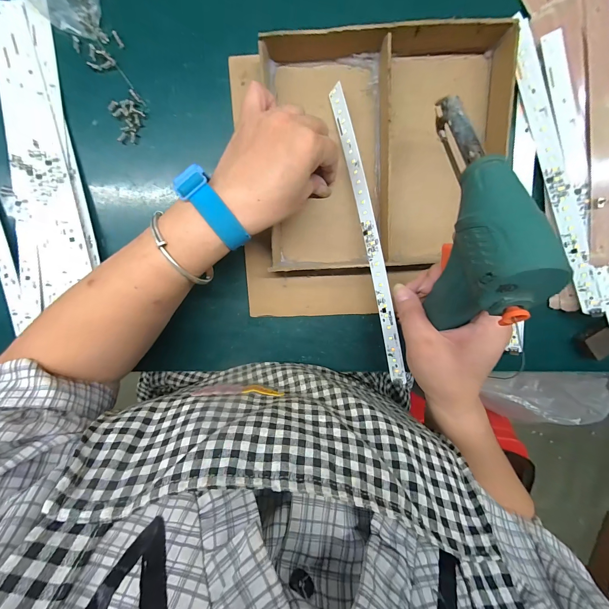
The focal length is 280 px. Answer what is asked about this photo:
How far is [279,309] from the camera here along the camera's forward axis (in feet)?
1.029

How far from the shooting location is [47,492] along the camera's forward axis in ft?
0.455

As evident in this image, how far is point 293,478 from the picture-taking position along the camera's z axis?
156 millimetres

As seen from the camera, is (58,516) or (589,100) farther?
(589,100)

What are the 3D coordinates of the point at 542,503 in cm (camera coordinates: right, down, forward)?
(104.8, 87.7, 122.4)

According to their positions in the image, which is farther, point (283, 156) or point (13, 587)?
point (283, 156)

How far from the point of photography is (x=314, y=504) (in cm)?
15.5

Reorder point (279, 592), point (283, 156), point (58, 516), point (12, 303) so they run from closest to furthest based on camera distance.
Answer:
point (279, 592) < point (58, 516) < point (283, 156) < point (12, 303)

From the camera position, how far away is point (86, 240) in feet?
0.949

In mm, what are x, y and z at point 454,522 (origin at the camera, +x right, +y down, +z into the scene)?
(91, 132, 168)

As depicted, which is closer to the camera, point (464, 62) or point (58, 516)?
point (58, 516)

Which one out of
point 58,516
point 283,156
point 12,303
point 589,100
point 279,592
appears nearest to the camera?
point 279,592

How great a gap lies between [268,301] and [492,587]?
0.266 m

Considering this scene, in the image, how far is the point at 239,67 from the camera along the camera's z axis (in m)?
0.271

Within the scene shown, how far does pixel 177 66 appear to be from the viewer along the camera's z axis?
0.913ft

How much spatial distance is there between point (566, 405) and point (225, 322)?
725 mm

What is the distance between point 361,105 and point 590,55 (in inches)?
8.17

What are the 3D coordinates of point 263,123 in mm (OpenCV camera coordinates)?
(-30, -134, 206)

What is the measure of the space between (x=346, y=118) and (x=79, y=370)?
1.052ft

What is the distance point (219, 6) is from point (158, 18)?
60 mm

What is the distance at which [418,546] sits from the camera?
153 mm

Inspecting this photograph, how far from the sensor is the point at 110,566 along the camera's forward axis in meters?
0.125

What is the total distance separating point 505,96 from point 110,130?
382 millimetres
